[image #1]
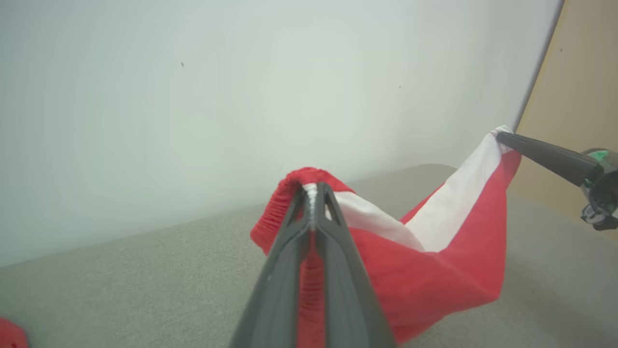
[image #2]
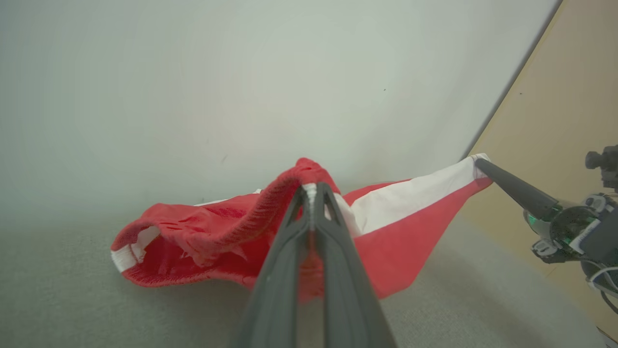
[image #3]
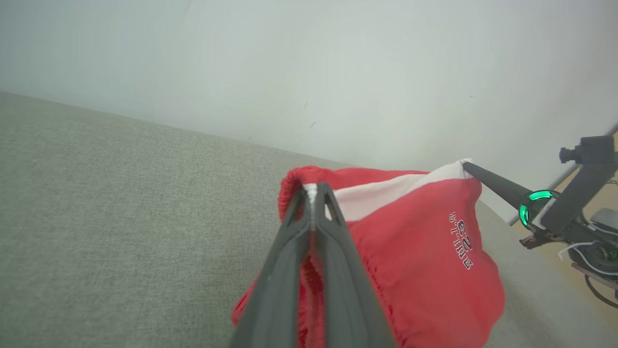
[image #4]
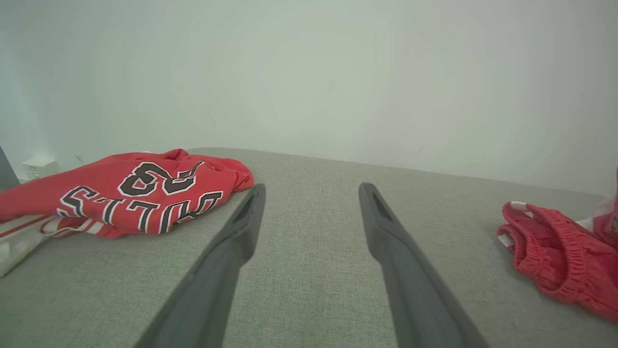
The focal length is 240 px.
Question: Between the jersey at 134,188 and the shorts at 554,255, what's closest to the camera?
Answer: the shorts

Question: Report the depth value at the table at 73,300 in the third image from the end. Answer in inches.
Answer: 6.6 inches

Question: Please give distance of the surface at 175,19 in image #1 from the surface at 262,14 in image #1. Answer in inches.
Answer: 6.3 inches

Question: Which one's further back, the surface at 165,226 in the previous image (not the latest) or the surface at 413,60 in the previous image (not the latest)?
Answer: the surface at 413,60 in the previous image (not the latest)

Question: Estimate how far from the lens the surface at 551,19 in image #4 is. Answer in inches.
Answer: 18.9 inches

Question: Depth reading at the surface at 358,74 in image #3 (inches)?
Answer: 18.6 inches

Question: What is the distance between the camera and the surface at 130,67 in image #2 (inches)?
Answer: 11.2 inches

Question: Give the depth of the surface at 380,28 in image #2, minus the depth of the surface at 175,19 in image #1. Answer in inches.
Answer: 3.4 inches

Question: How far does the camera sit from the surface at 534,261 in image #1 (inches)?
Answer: 14.0 inches

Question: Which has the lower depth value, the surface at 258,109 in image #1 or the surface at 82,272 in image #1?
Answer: the surface at 82,272 in image #1

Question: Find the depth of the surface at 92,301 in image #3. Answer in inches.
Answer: 4.8 inches

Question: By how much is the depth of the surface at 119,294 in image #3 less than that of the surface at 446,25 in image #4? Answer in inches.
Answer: 14.8 inches

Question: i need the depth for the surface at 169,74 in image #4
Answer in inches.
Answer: 23.1 inches

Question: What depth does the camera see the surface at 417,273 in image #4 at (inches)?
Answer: 2.6 inches

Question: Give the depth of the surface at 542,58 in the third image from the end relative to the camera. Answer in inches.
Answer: 31.3 inches

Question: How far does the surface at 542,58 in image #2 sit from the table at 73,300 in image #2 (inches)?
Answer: 52.1 inches

